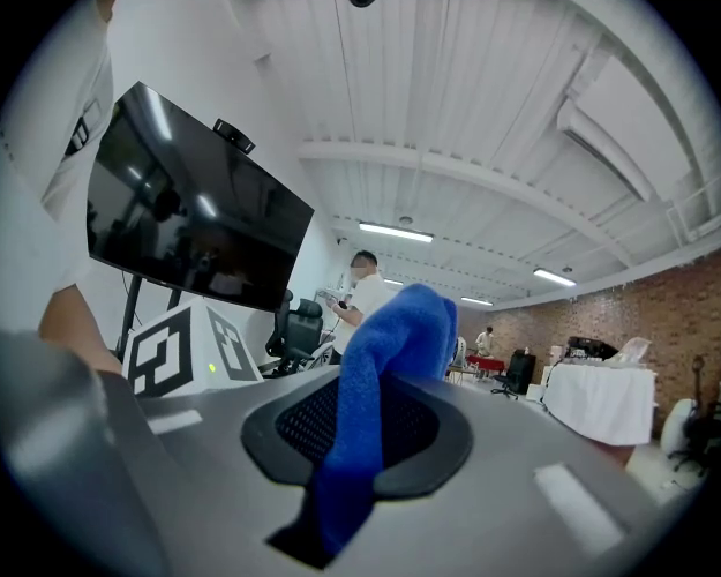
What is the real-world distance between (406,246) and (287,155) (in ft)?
9.761

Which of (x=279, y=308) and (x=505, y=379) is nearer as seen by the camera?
(x=279, y=308)

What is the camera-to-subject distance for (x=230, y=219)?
694 millimetres

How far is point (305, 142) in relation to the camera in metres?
1.708

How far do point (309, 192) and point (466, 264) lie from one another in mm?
3721

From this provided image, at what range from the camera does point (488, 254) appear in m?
3.020

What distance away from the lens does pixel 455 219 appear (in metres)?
2.490

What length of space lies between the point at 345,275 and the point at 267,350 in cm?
307.6

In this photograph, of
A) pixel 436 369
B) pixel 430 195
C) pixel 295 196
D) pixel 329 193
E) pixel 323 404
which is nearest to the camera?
pixel 323 404

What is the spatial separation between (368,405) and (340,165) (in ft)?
8.655

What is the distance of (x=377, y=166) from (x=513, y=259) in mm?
3278

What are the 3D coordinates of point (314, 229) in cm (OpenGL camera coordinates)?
(-79.9, 102.3, -285.3)

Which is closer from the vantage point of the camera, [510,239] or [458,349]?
[458,349]

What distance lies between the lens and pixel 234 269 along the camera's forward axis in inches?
29.77

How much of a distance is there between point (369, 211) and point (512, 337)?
510.1 centimetres

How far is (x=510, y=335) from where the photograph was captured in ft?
13.066

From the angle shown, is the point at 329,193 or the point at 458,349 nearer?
the point at 458,349

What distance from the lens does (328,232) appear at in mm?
3505

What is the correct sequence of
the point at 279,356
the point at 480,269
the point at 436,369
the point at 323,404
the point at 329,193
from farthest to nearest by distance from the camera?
the point at 480,269 > the point at 329,193 > the point at 279,356 > the point at 436,369 > the point at 323,404

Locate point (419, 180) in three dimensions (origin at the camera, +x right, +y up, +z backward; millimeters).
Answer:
(766, 1403, -1971)

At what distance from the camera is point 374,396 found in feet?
0.259

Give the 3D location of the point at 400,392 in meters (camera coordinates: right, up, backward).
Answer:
(0.020, -0.051, -0.077)

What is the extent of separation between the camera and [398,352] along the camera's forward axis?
0.307 feet
